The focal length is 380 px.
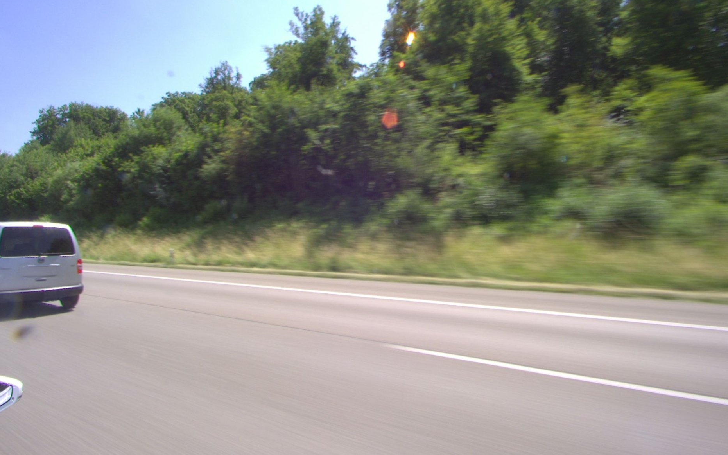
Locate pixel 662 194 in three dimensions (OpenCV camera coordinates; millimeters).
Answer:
(11340, -1215, 14643)

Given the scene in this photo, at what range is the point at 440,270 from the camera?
1521cm

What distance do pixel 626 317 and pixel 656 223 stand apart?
8.78m

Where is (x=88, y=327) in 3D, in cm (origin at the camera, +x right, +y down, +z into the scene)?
(-469, 163, 649)

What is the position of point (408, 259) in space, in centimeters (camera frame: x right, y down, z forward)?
(187, 128, 1622)

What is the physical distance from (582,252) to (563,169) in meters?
8.28

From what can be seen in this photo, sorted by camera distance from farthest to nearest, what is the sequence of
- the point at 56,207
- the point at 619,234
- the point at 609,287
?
the point at 56,207, the point at 619,234, the point at 609,287

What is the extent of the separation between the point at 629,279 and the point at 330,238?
44.6 ft

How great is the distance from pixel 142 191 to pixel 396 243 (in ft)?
96.2

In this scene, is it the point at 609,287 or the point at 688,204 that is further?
the point at 688,204

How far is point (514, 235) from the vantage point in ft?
53.4

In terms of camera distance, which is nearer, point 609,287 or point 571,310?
point 571,310

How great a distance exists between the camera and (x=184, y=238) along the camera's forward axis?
27983mm

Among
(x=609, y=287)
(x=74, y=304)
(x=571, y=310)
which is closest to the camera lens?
(x=74, y=304)

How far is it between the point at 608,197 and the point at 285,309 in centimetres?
1358

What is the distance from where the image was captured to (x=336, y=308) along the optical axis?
8.36m

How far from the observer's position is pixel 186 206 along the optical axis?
1240 inches

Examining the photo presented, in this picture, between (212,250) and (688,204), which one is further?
(212,250)

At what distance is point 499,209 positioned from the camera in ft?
58.4

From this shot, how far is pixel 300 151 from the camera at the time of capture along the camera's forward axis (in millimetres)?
27332

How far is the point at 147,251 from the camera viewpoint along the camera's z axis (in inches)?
1049

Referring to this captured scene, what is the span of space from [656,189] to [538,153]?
208 inches

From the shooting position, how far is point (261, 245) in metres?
22.9
